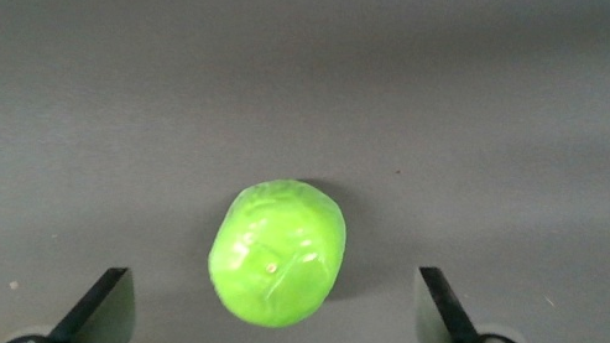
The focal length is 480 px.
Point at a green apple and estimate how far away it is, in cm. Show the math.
Location: (277, 250)
Edge pixels: (246, 320), (310, 186)
Apparent size = sqrt((310 - 246)^2 + (320 - 186)^2) = 148 px
Real size: about 6.9 cm
Depth = focal length * real size / apparent size = 480 * 6.9 / 148 = 22.4 cm
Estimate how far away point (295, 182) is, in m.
0.245
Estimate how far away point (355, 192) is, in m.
0.286
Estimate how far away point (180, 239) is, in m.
0.290
